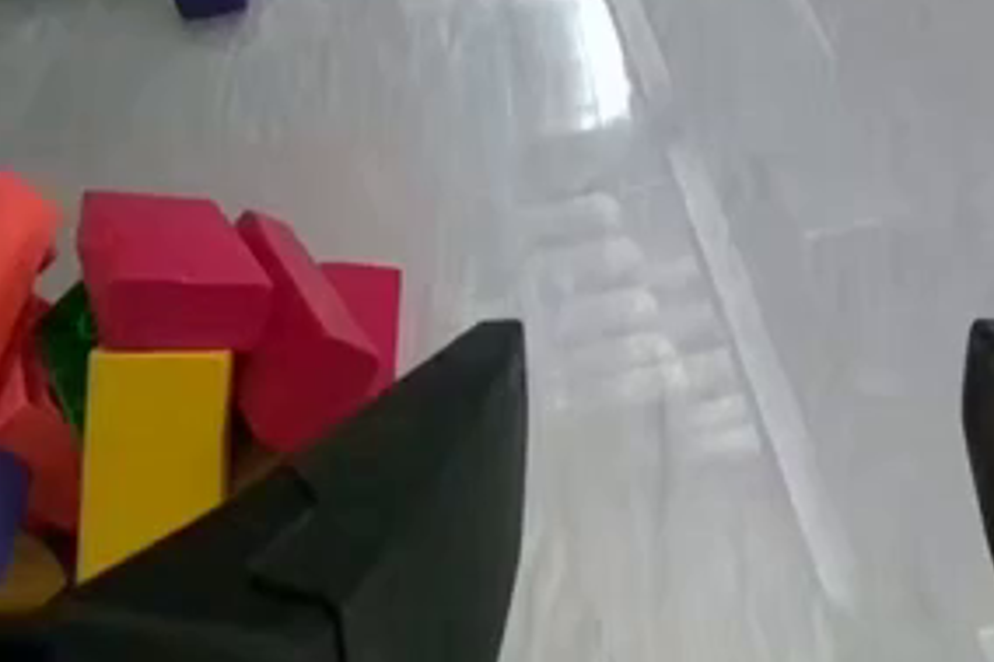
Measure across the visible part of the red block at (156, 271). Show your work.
True size ~ 3.4 cm
Edge pixels: (85, 271), (264, 271)
Size in the image = 264 - 85 = 179 px
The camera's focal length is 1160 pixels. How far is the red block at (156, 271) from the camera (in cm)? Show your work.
Depth = focal length * true size / size in the image = 1160 * 3.4 / 179 = 22.0 cm
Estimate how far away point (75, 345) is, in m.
0.268
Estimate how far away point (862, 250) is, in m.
0.325
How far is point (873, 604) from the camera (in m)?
0.254
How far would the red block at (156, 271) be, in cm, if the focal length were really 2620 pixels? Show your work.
Depth = focal length * true size / size in the image = 2620 * 3.4 / 179 = 49.8 cm
